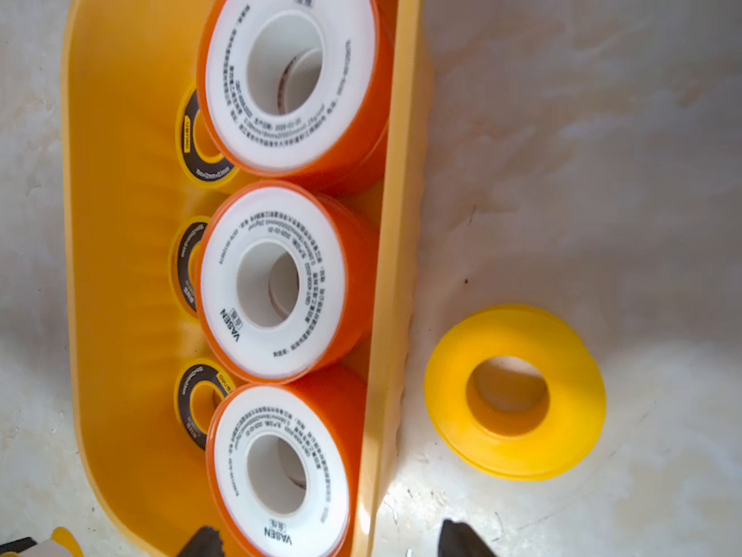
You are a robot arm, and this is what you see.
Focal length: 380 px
Q1. Suppose a tracker confused the two and placed the all-yellow spool at (520, 446) at the white-faced orange spool at (267, 231)'s location. In the image, is its error toward the right or left?
A1. Left.

Q2. Which way, leftward or rightward in the camera's view, must the all-yellow spool at (520, 446) be slid to knock into the white-faced orange spool at (267, 231)?
A2. Leftward.

